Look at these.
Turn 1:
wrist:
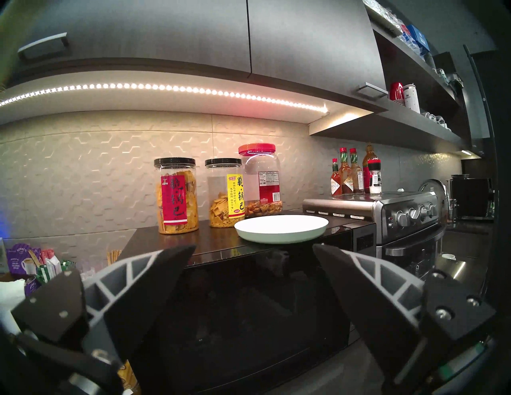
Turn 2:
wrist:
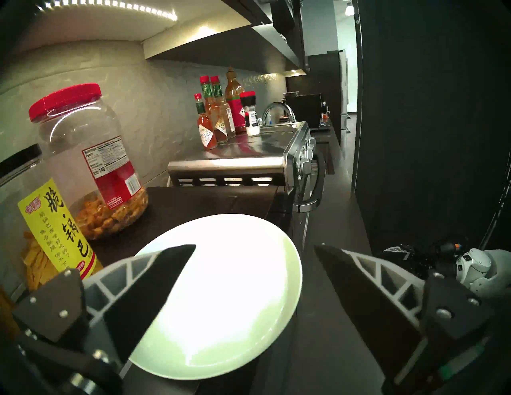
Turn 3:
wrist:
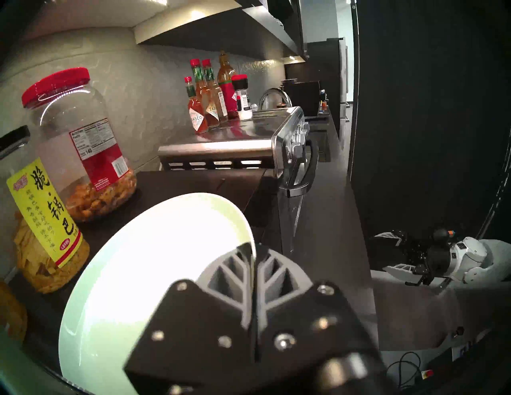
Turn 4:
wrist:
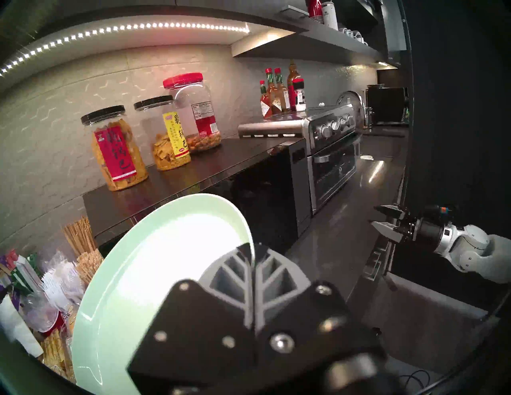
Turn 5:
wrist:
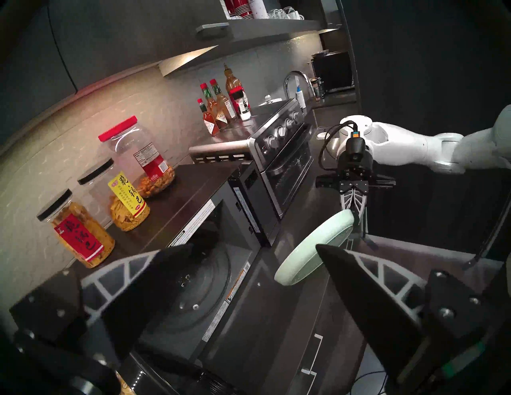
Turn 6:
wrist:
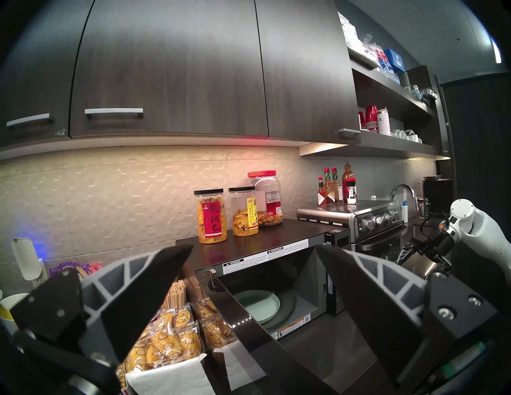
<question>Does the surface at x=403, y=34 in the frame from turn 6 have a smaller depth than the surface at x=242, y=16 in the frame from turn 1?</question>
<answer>No</answer>
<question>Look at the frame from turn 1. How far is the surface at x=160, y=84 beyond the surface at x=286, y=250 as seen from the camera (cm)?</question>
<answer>About 9.3cm</answer>
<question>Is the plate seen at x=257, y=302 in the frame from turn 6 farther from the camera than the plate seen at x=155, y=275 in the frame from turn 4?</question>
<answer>Yes</answer>
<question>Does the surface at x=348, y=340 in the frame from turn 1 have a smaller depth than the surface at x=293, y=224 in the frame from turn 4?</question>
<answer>Yes</answer>
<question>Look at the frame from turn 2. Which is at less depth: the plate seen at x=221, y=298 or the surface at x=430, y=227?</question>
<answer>The plate seen at x=221, y=298</answer>
